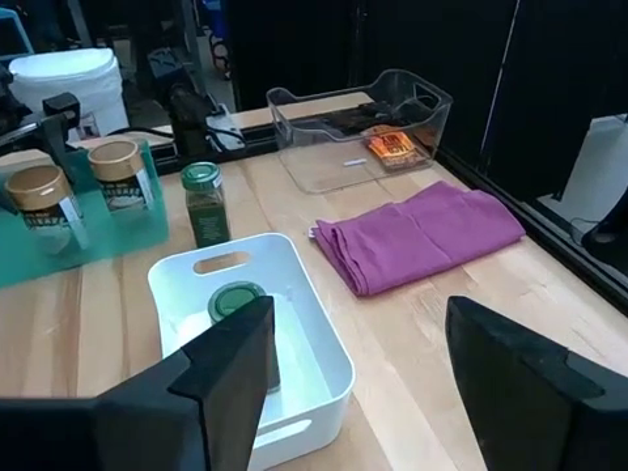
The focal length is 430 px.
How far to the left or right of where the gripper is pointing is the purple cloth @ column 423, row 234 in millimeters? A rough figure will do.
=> Right by 118 millimeters
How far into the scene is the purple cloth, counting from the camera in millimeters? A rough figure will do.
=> 526 millimeters
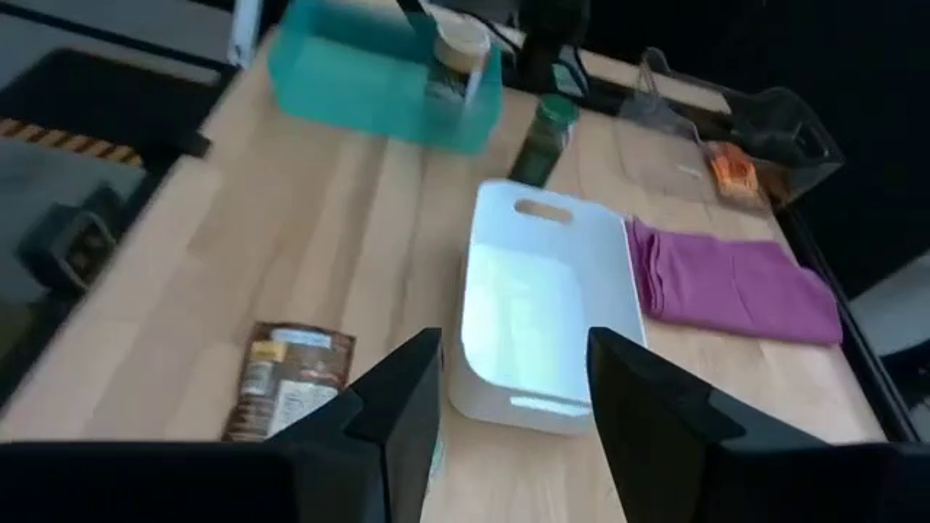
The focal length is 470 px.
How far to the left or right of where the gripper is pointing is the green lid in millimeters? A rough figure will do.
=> Right by 79 millimeters
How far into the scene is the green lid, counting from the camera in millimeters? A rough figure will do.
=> 470 millimeters
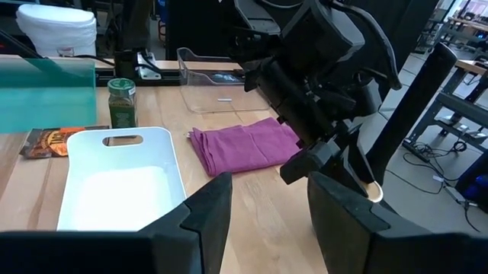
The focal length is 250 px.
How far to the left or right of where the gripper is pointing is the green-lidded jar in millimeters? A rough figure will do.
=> Left by 228 millimeters
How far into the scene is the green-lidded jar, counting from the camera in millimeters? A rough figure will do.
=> 430 millimeters
